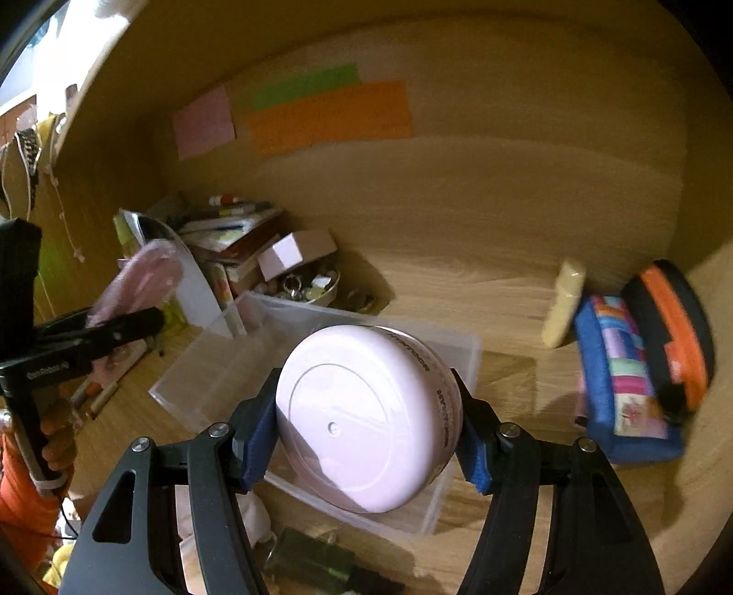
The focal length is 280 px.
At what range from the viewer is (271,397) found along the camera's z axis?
0.314 feet

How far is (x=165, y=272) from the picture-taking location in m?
0.154

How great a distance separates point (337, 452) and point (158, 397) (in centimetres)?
21.4

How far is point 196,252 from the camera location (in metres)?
0.299

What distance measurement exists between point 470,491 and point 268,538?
0.167 meters

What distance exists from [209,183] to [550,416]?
54.4cm

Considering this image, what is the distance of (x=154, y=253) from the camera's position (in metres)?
0.146

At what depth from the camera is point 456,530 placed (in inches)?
6.03

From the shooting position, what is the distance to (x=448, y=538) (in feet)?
0.490

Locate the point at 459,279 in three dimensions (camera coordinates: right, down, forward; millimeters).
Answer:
(118, -30, 326)

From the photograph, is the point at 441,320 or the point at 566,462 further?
the point at 441,320

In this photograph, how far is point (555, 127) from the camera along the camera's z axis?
177mm

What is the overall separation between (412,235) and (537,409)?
232 millimetres

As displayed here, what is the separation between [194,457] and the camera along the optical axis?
0.059m

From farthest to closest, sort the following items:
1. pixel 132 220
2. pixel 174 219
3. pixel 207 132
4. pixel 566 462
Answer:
pixel 174 219
pixel 207 132
pixel 132 220
pixel 566 462

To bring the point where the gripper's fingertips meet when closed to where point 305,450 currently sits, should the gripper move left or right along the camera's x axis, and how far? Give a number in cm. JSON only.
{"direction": "left", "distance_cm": 2.0}

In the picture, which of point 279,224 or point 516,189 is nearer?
point 516,189

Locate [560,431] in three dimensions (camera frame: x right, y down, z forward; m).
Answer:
(0.182, 0.117, 0.193)

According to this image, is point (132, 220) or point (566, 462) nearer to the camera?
point (566, 462)

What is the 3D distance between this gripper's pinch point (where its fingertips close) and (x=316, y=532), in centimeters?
15.1

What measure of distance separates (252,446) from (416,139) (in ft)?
0.928

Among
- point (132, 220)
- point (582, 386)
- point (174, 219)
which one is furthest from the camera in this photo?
point (174, 219)

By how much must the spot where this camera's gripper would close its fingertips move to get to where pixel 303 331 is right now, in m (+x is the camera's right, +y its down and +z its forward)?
(-0.065, -0.008, 0.176)

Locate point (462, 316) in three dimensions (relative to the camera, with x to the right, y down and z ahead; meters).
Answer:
(0.129, 0.014, 0.347)

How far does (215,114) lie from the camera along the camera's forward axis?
11.53 inches

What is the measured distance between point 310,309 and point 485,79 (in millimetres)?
280

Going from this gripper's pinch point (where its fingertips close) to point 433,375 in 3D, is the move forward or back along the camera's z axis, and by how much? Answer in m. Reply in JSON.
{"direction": "back", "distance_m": 0.051}
